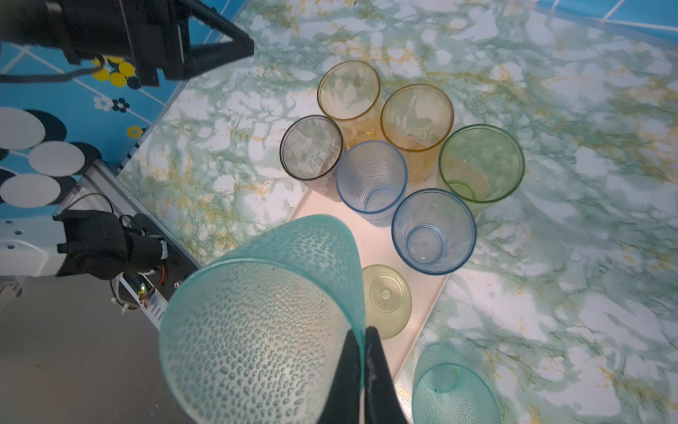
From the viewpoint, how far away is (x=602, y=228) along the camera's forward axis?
13.40 inches

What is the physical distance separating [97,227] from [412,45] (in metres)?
0.60

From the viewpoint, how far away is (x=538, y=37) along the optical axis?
434 millimetres

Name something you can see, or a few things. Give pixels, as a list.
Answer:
- tilted teal glass (256, 330)

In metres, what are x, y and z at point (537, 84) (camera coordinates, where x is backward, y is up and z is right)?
(-0.411, 0.197, 0.321)

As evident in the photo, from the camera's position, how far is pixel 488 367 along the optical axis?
0.32 metres

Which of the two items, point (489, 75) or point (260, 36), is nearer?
point (489, 75)

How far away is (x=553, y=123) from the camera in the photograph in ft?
1.28

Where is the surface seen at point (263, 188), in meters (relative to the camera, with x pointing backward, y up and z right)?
(-0.456, 0.033, -0.170)

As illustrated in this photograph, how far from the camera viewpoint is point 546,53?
1.390ft

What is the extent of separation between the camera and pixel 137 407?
39.0 centimetres

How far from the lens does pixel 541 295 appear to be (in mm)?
334

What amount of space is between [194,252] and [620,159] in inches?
28.72

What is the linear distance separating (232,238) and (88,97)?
396 mm

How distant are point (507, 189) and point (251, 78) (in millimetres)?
542

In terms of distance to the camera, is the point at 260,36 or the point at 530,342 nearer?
the point at 530,342

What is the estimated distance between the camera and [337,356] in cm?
12.8

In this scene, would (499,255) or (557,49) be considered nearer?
(499,255)
